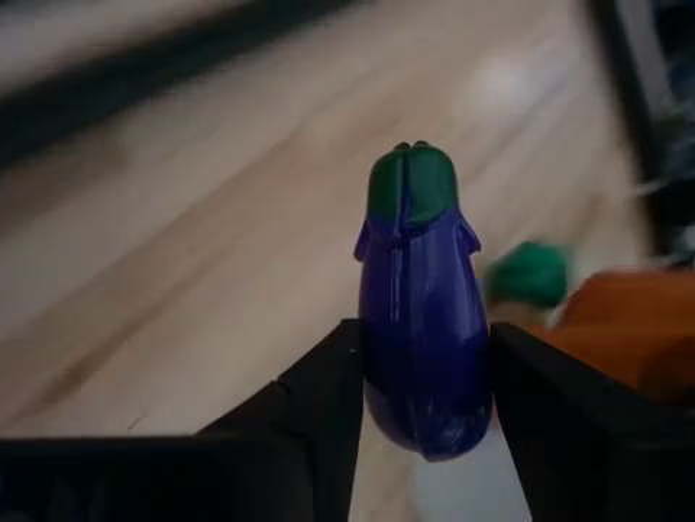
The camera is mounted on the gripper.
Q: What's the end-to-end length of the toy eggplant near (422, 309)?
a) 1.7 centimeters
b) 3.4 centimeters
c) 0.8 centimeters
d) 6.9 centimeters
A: d)
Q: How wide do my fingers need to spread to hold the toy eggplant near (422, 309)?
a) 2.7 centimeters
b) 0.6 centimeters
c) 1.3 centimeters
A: a)
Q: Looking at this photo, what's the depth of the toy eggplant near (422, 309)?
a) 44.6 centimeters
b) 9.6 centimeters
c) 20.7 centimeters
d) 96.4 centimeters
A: b)
